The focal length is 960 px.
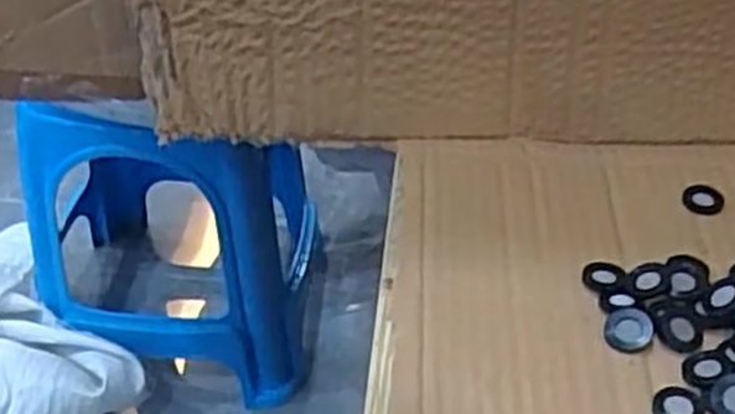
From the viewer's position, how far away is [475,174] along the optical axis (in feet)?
1.560

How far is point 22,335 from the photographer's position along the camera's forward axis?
1221mm

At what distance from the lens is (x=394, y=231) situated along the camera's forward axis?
0.436 m

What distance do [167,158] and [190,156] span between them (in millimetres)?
26

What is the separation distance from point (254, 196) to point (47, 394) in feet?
1.121

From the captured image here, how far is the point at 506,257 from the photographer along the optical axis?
42.6cm

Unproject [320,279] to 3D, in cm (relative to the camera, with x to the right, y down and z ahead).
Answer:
(-7.6, 11.9, 155.4)

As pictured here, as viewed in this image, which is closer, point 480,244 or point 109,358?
point 480,244

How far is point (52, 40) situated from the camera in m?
0.499

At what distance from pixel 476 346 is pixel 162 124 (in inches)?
8.46

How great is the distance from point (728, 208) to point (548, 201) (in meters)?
0.083

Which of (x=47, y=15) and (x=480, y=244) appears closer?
(x=480, y=244)

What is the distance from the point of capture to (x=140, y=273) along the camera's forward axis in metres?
1.588

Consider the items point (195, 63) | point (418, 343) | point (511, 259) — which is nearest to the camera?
point (418, 343)

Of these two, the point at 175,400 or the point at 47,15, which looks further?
the point at 175,400

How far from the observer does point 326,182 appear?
1494 mm

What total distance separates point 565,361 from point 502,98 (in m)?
0.166

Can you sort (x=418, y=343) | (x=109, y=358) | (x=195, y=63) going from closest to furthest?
(x=418, y=343) → (x=195, y=63) → (x=109, y=358)

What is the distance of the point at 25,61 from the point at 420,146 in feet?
0.688

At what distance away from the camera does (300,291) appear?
1.306 meters

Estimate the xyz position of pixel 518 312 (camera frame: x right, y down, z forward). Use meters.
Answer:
(0.063, 0.044, 0.395)

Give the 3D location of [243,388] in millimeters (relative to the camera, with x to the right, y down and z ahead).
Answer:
(-164, 241, 1263)

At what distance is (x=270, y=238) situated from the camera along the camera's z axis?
1.226 meters
